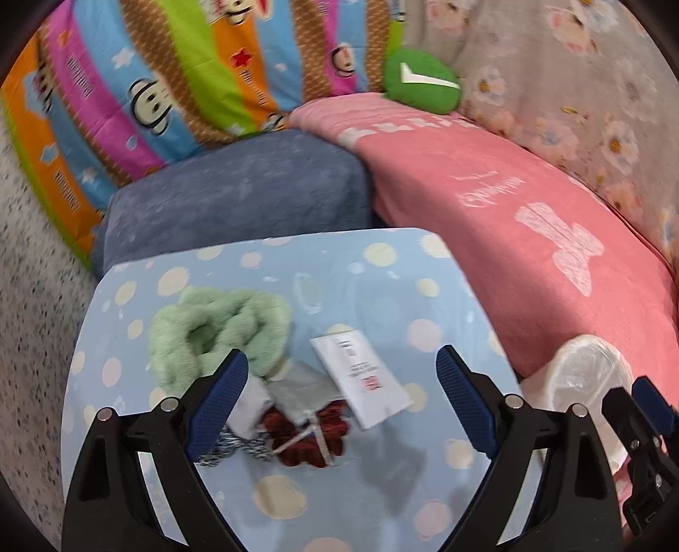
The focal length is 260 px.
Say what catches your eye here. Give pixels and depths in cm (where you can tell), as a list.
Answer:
- fluffy green knot [220,328]: 23.7 cm
- grey wrapper [296,390]: 23.2 cm
- round green cushion [420,81]: 83.5 cm
- pink blanket [530,203]: 46.6 cm
- striped monkey quilt [149,85]
- blue-grey cushion [238,195]: 53.9 cm

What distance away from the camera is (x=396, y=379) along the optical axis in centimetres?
27.3

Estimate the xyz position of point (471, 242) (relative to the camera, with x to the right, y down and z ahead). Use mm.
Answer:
(250, -63, 451)

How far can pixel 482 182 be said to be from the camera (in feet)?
1.638

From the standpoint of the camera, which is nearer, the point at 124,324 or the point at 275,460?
the point at 275,460

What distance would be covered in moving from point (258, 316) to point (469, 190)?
1.511ft

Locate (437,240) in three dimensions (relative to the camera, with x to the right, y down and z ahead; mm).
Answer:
(172, -63, 439)

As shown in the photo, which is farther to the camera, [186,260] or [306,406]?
[186,260]

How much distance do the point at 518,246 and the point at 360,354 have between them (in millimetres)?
333

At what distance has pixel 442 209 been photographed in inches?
19.07

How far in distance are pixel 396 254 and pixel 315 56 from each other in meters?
0.791

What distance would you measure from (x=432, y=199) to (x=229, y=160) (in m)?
0.578

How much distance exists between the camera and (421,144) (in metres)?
0.614

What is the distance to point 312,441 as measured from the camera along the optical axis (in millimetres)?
197

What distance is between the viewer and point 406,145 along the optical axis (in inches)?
23.61

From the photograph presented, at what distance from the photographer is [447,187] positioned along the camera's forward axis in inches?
18.76

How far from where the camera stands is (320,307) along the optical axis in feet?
1.101

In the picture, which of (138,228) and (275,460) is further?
(138,228)
